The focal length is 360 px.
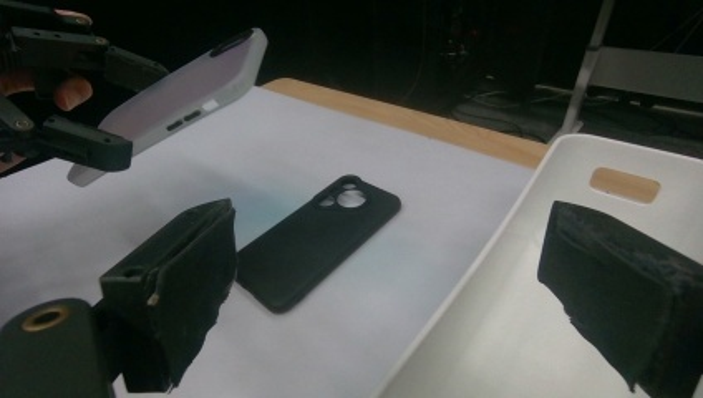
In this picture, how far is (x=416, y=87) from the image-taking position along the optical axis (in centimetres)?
159.9

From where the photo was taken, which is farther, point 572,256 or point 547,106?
point 547,106

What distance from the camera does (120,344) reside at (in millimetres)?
63

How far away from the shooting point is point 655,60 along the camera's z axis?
1.294m

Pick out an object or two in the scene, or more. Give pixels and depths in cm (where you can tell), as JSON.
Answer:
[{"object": "black phone case", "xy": [320, 241], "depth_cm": 31.7}, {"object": "lifted case", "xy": [178, 92], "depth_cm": 21.3}, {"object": "white tray", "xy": [531, 224]}]

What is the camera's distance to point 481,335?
242mm

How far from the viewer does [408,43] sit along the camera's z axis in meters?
1.474

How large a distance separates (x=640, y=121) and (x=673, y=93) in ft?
1.180

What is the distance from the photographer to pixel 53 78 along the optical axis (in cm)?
24.3

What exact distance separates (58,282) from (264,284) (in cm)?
19.2

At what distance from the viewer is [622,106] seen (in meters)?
1.758

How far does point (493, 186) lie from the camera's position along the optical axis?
37.5cm

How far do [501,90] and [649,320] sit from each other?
222.2 cm

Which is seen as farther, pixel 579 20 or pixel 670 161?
pixel 579 20

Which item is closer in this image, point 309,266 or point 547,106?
point 309,266

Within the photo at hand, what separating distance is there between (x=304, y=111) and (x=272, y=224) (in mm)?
254

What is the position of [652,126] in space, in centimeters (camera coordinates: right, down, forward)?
(135.3, -31.8, 160.2)

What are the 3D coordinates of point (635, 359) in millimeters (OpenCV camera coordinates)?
(53, 30, 66)
